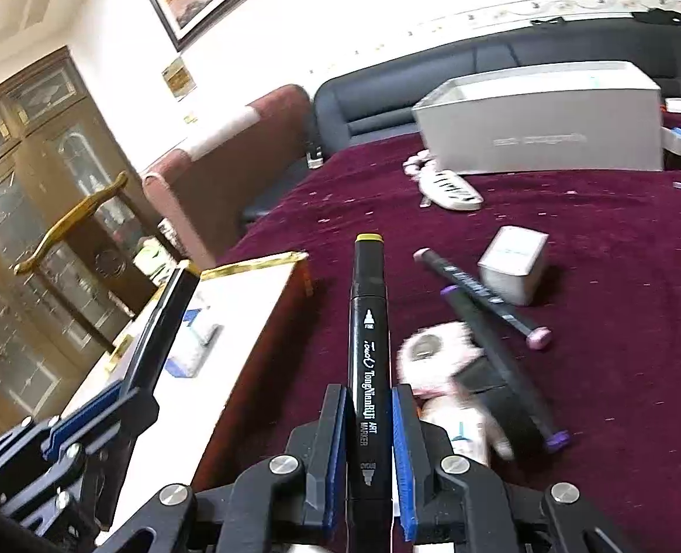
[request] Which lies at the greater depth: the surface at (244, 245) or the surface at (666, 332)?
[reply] the surface at (244, 245)
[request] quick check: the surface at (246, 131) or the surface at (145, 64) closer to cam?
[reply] the surface at (246, 131)
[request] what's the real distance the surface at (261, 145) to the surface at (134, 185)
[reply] approx. 2.07 meters
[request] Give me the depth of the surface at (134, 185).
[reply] approx. 2.89 meters
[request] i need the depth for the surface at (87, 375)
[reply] approx. 2.37 meters
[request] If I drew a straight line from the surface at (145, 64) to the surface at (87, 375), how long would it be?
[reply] approx. 2.49 meters
